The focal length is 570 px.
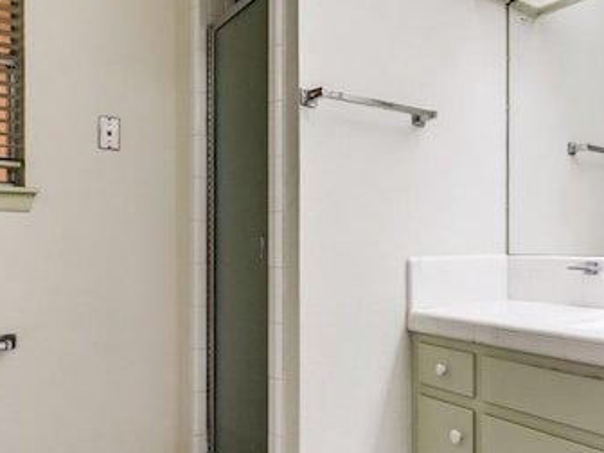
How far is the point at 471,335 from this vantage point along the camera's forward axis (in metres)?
1.51

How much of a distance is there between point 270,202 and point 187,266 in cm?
73

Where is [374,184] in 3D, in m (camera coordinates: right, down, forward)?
(0.22, -0.13, 1.70)

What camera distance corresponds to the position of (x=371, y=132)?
1697 mm

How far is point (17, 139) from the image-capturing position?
2117mm

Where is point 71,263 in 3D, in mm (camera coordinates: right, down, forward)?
(-811, 135, 2185)

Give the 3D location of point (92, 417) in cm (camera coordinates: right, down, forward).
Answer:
(-75, 70, 221)

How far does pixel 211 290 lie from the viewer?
2.25 m

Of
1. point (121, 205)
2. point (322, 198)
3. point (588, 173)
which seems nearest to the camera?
point (322, 198)

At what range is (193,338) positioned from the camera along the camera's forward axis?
2.23 m

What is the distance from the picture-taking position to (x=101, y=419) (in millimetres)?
2223

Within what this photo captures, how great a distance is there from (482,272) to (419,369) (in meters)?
0.44

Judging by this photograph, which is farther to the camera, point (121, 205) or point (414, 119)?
point (121, 205)

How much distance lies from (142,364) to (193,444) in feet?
1.22

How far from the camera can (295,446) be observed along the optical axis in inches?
61.9

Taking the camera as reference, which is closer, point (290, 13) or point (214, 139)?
point (290, 13)

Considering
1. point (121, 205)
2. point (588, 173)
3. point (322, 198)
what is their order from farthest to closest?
point (121, 205), point (588, 173), point (322, 198)

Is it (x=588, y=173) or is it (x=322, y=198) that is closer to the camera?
(x=322, y=198)

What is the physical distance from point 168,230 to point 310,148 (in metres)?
0.98

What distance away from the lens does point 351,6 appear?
1.68m

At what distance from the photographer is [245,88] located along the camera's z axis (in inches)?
79.7

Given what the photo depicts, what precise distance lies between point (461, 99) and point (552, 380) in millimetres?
1024

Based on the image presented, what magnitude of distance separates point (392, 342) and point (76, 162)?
131cm
